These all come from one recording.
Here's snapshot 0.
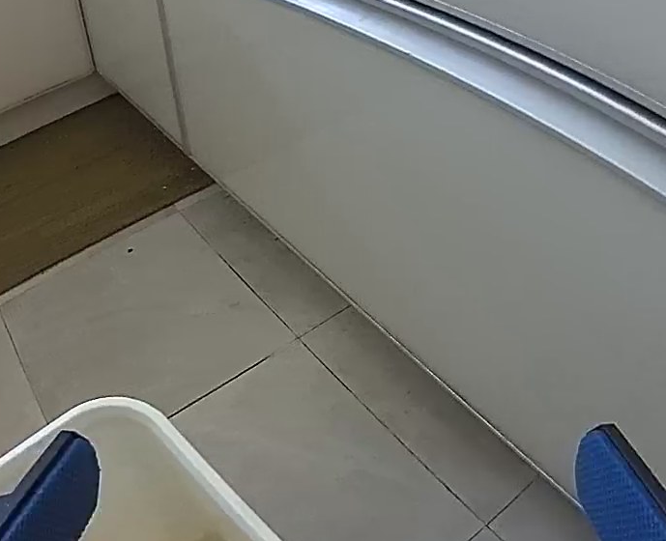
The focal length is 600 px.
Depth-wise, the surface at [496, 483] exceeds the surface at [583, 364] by 18 centimetres.
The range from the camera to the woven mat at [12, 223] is 83 centimetres.
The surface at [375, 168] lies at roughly 45 centimetres from the camera.
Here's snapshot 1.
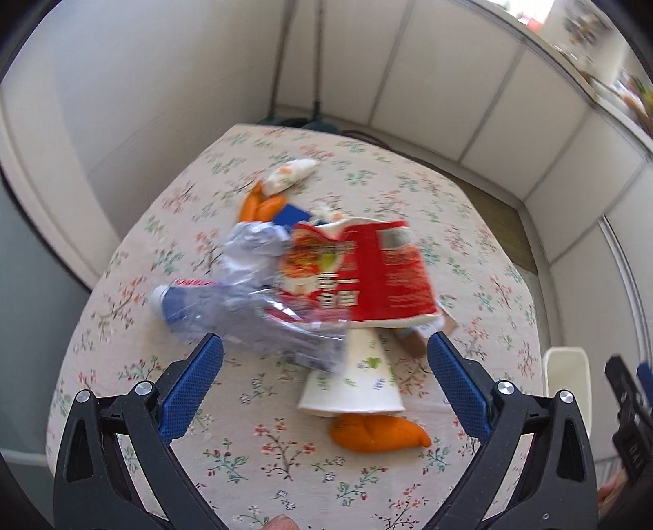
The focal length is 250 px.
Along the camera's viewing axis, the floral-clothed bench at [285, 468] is 16 centimetres out.
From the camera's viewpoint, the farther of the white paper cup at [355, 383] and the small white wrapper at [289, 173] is the small white wrapper.
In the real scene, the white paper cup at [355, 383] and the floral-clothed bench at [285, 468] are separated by 10 centimetres, point to point.
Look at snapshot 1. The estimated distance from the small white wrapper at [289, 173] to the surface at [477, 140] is 87 centimetres.
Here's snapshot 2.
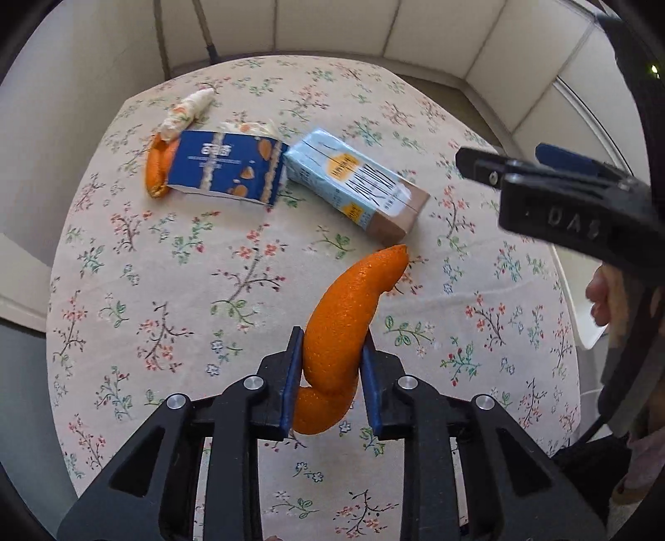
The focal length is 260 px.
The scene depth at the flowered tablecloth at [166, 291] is 17 centimetres.
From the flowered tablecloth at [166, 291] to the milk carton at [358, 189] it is 17 centimetres.
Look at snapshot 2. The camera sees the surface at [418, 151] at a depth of 26 centimetres.
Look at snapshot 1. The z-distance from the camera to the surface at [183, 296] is 18 centimetres.
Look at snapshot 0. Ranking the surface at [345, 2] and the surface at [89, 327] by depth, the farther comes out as the surface at [89, 327].
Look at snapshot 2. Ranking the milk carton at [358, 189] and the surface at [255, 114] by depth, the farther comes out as the surface at [255, 114].
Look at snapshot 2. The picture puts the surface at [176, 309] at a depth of 17 centimetres.
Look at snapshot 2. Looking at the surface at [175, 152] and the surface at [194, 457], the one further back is the surface at [175, 152].
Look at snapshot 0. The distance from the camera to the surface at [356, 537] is 51 centimetres.
